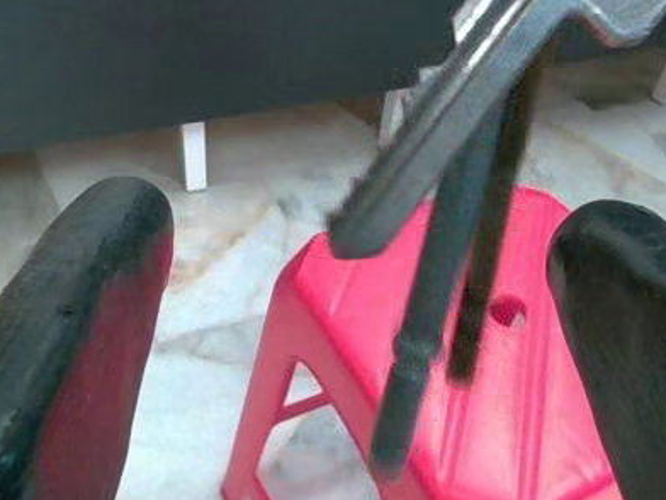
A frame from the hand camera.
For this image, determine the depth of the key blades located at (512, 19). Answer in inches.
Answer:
3.5 in
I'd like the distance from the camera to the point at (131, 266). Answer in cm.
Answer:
8.6 cm
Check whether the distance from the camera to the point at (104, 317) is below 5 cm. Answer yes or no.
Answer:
No
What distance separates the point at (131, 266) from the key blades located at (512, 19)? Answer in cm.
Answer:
5.9 cm
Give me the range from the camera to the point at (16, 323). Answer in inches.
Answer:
2.6 in
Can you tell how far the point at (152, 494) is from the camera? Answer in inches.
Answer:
33.7 in
